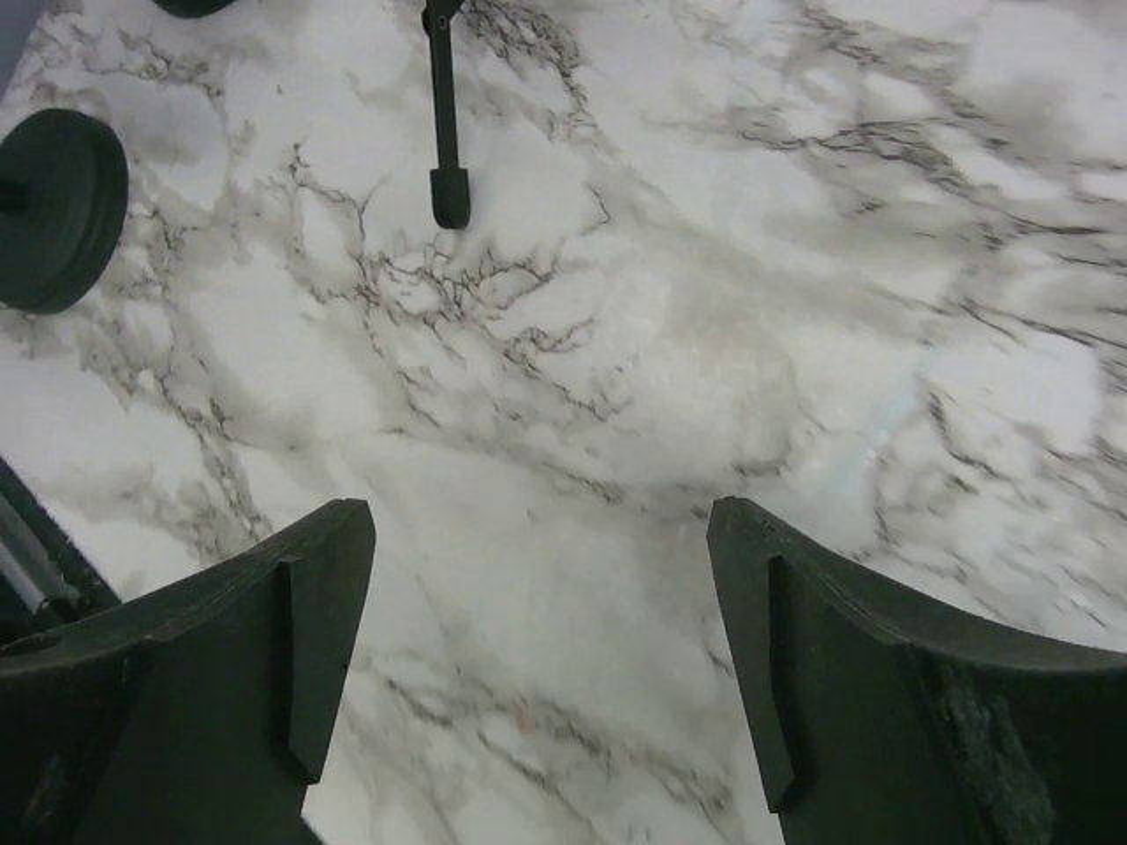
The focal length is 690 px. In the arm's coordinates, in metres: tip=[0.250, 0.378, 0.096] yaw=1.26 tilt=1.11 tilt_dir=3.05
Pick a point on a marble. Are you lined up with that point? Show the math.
Marble: at (793, 254)
Spot straight below the gripper: (649, 530)
Offset right in the picture: about 0.050 m
Offset up in the picture: about 0.083 m
Picture right, in the arm's axes = (cos(yaw), sin(yaw)) = (cos(1.26), sin(1.26)) = (0.306, 0.952)
Picture up, in the arm's axes = (-sin(yaw), cos(yaw)) = (-0.952, 0.306)
Move = offset right * picture right + offset up * picture up = 0.050 * (0.306, 0.952) + 0.083 * (-0.952, 0.306) = (-0.064, 0.073) m
Goal = tip + move = (0.250, 0.378) + (-0.064, 0.073) = (0.186, 0.451) m
Length of the move = sqrt((-0.064)^2 + 0.073^2) = 0.097 m
Lined up (within 0.02 m)? 0.097 >= 0.02, so no
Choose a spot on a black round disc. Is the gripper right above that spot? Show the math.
Black round disc: at (64, 157)
Spot straight below the gripper: (649, 530)
Offset right in the picture: about -0.296 m
Offset up in the picture: about 0.194 m
Picture right, in the arm's axes = (cos(yaw), sin(yaw)) = (cos(1.26), sin(1.26)) = (0.306, 0.952)
Picture up, in the arm's axes = (-sin(yaw), cos(yaw)) = (-0.952, 0.306)
Move = offset right * picture right + offset up * picture up = -0.296 * (0.306, 0.952) + 0.194 * (-0.952, 0.306) = (-0.275, -0.222) m
Goal = tip + move = (0.250, 0.378) + (-0.275, -0.222) = (-0.025, 0.156) m
Length of the move = sqrt((-0.275)^2 + (-0.222)^2) = 0.353 m
Lined up (within 0.02 m)? 0.353 >= 0.02, so no
